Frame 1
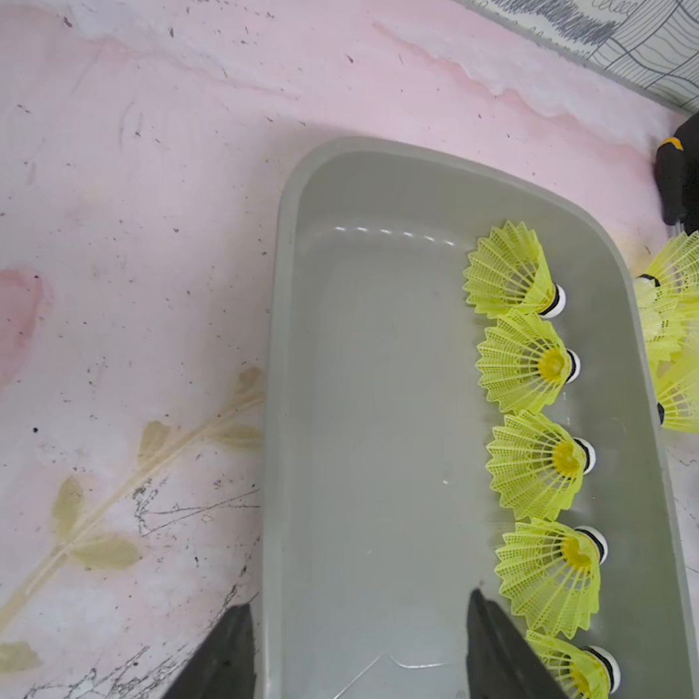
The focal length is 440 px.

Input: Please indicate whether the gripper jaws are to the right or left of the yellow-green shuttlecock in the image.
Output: left
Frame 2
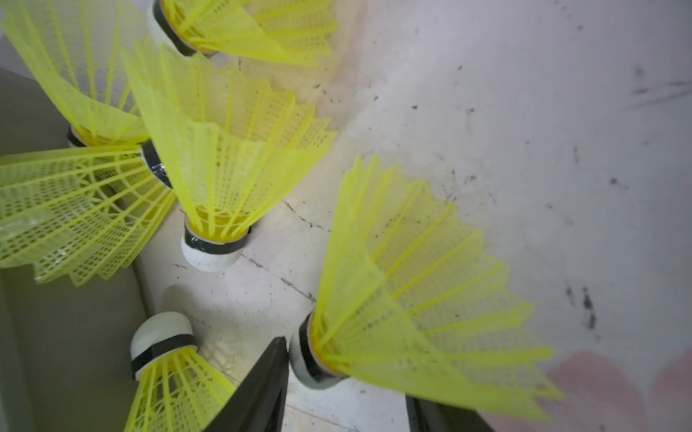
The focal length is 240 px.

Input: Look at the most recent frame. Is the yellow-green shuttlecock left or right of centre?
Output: left
